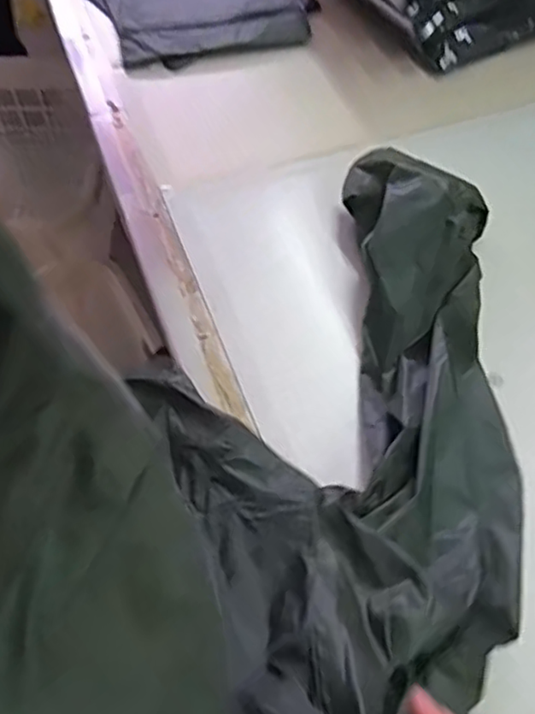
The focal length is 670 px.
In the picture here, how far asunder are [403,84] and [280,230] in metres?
0.305

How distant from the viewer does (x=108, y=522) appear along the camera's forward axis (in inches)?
7.13

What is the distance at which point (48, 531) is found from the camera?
166mm

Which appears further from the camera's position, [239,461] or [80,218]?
[80,218]

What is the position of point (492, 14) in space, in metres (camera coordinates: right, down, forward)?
(0.304, -0.464, 0.933)

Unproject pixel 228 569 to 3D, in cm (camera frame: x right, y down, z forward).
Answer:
(-3.0, 16.1, 50.1)

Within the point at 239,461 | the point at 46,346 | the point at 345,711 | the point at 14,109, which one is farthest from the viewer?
the point at 14,109

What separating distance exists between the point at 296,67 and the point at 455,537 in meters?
0.698

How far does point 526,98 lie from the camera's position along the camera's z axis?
2.956 feet

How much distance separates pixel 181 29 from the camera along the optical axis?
3.142 ft

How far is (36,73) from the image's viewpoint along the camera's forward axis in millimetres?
1642

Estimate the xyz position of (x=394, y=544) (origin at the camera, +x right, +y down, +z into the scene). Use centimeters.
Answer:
(9.1, 13.4, 48.0)

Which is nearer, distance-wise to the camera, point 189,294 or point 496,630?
point 496,630

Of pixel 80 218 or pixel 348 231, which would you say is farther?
pixel 80 218

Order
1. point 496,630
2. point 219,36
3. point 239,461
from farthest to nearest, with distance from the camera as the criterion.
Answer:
1. point 219,36
2. point 239,461
3. point 496,630

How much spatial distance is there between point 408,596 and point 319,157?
567 millimetres

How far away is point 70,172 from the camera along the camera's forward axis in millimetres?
1882

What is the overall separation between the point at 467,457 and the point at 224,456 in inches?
7.92

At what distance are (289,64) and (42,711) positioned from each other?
93.3 centimetres

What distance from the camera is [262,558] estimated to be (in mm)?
500

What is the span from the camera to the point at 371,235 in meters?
0.664

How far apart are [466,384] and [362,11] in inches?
26.16

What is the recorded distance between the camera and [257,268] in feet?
2.412
